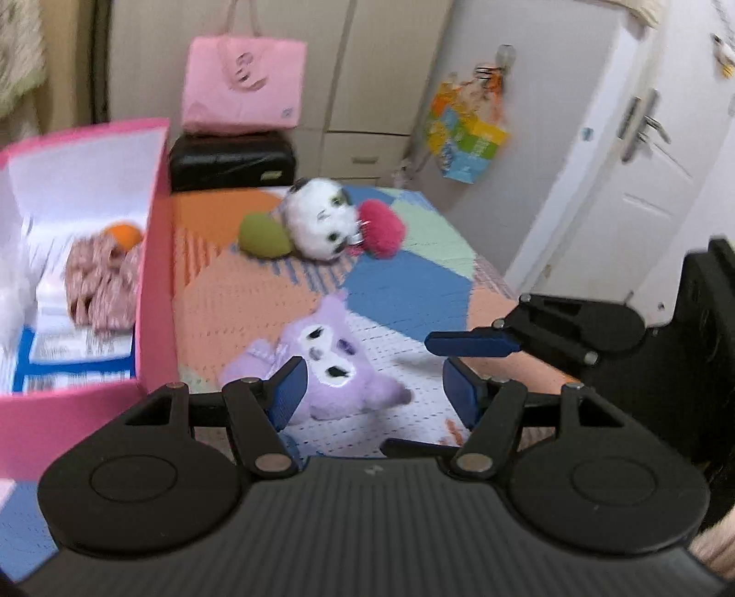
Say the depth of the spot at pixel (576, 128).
24.5 inches
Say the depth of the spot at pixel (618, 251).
37.9 inches
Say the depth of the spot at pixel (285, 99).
31.4 inches
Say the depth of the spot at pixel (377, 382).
8.3 inches
